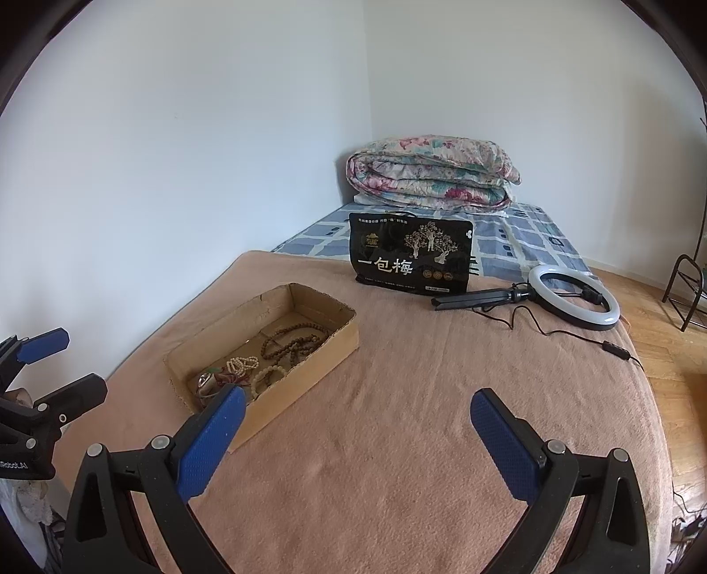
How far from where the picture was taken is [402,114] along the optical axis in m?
1.256

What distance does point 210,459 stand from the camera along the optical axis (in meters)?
0.074

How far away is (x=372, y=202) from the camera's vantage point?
1144mm

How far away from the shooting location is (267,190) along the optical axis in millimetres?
747

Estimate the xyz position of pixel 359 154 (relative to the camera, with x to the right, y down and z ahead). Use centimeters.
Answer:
(1.5, -63.7, 101.7)

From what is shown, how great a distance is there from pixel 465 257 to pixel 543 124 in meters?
1.346

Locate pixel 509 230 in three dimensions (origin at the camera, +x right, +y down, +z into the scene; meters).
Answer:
(0.559, -0.277, 0.847)

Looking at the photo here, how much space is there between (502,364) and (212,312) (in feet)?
1.782

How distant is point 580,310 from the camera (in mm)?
389

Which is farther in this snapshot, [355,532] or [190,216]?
[190,216]

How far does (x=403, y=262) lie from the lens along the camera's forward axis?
0.500 m

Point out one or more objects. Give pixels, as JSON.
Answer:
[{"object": "box", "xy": [309, 353]}]

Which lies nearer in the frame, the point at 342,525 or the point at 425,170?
the point at 342,525

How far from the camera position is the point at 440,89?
3.584ft

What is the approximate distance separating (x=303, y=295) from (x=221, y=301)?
0.719 ft

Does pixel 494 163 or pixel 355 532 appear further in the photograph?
pixel 494 163

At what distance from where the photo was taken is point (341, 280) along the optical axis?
0.584m

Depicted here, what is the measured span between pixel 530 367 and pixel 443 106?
146.1cm
